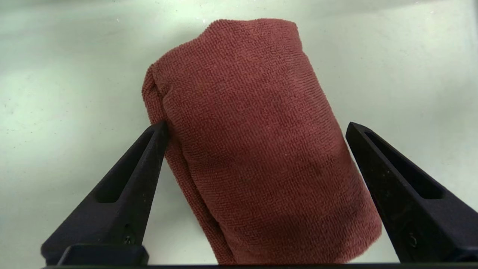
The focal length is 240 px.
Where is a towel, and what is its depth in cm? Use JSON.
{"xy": [261, 149], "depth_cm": 10.0}
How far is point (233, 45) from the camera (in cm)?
10.2
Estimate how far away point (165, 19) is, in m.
0.152
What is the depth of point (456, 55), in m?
0.169
